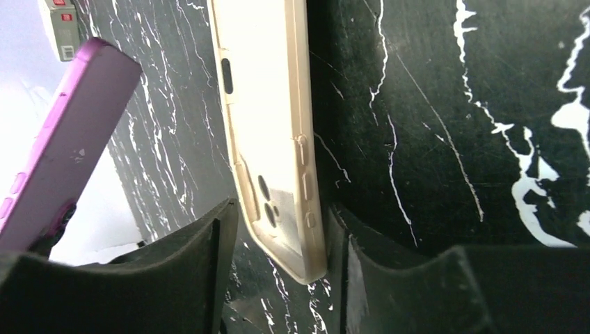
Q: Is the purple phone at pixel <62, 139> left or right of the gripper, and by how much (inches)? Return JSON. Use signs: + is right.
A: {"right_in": -4.7}
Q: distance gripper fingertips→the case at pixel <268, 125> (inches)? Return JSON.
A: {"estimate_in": 1.6}
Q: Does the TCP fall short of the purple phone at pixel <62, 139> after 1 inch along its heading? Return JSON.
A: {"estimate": true}
